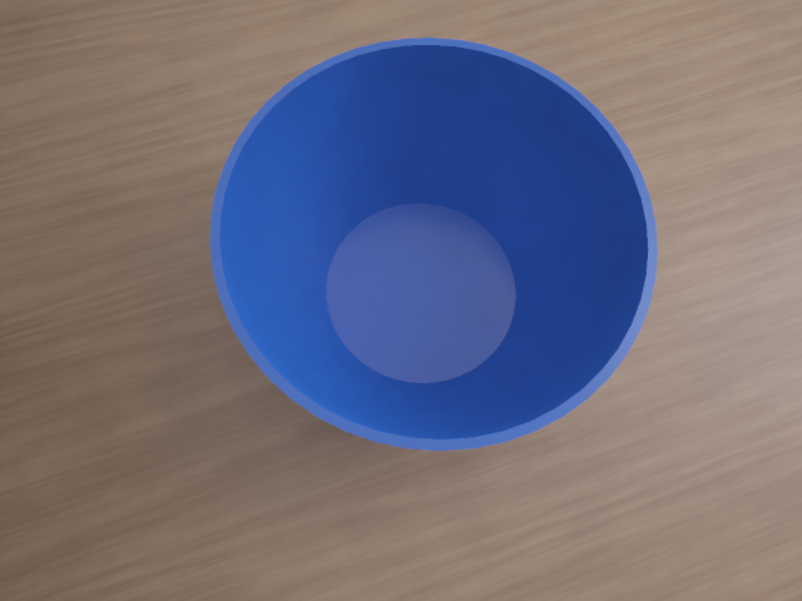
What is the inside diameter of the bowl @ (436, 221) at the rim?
Approximately 9 in.
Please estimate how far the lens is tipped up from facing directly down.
Approximately 17°.
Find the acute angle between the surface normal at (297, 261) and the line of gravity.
Approximately 57°.
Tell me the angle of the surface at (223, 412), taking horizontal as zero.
Approximately 0°.
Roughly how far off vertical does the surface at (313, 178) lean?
Approximately 27°.
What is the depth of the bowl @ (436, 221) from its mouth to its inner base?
Approximately 4 in.
